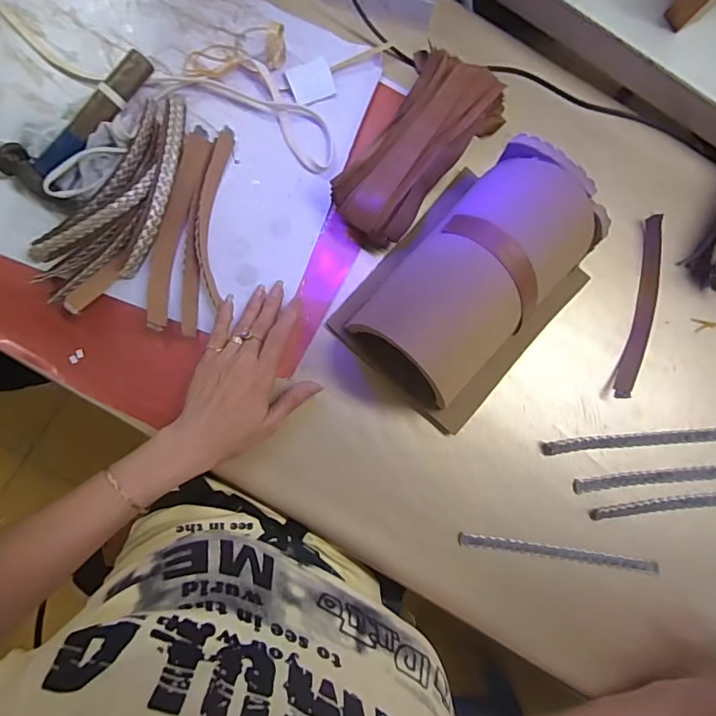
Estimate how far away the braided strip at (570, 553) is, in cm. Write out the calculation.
Edges: (457, 537), (659, 568)
True size ≈ 19.4 cm
Size in pixels = √((659 - 457)² + (568 - 537)²) = 204 px
Focal length ≈ 470 px
Depth = focal length × true size / size in pixels = 470 × 19.4 / 204 = 44.7 cm
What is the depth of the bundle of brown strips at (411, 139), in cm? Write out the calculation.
Edges: (485, 67), (345, 222)
True size ≈ 19.7 cm
Size in pixels = √((485 - 345)² + (222 - 67)²) = 209 px
Depth = focal length × true size / size in pixels = 470 × 19.7 / 209 = 44.3 cm
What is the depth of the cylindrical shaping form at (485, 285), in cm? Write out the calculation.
Edges: (581, 168), (390, 380)
True size ≈ 24.6 cm
Size in pixels = √((581 - 390)² + (380 - 168)²) = 285 px
Depth = focal length × true size / size in pixels = 470 × 24.6 / 285 = 40.6 cm
